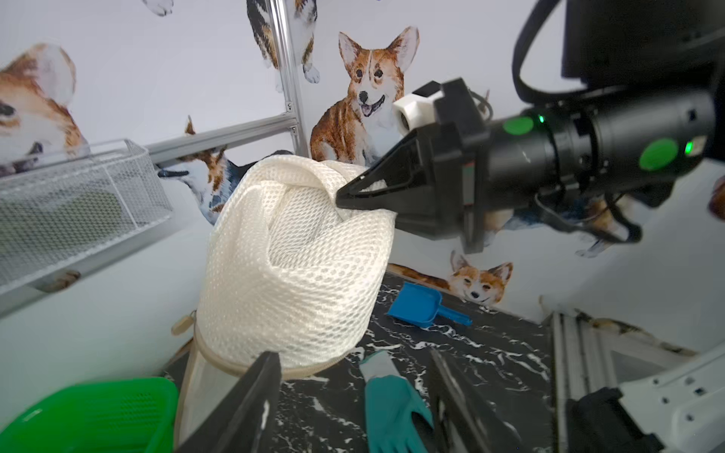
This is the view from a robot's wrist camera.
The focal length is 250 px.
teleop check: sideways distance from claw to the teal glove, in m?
It comes to 0.072 m right.

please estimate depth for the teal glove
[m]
I'd estimate 0.459 m.

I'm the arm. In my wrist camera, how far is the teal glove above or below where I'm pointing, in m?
Estimate: 0.390 m down.

